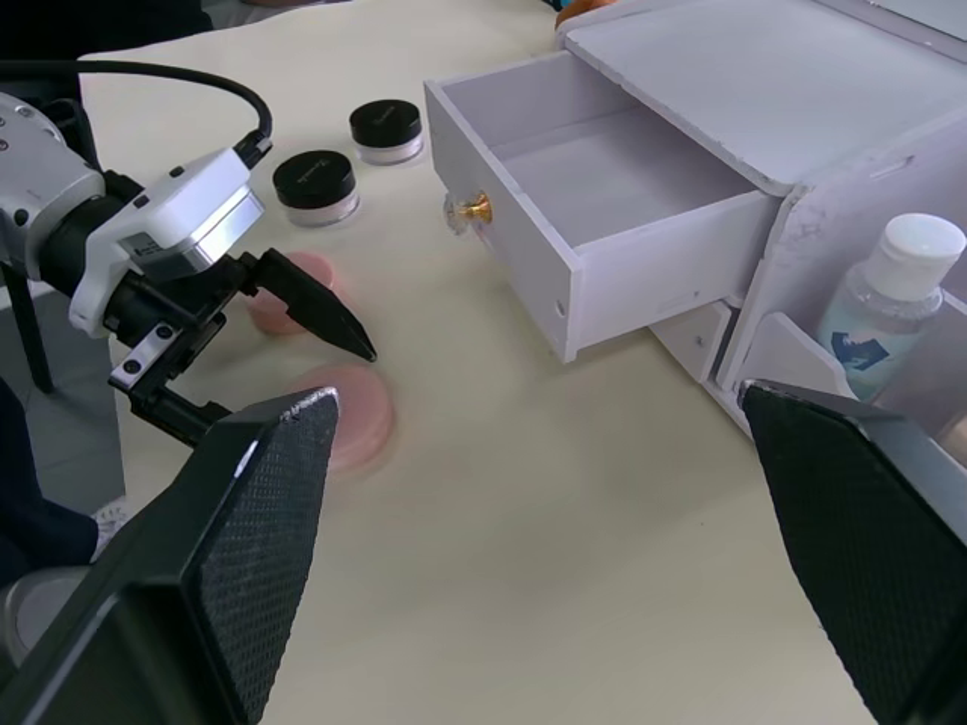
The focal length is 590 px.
Would a gripper nudging the compact straight to the image's closest side edge push it right or left? Answer: Left
Excluding the object nearer the left edge of the view, which one remains, the compact or the bottle at (887, 301)? Answer: The bottle
Would the compact take up more of the picture if it were relocated to the bottle at (887, 301)'s position? Answer: Yes
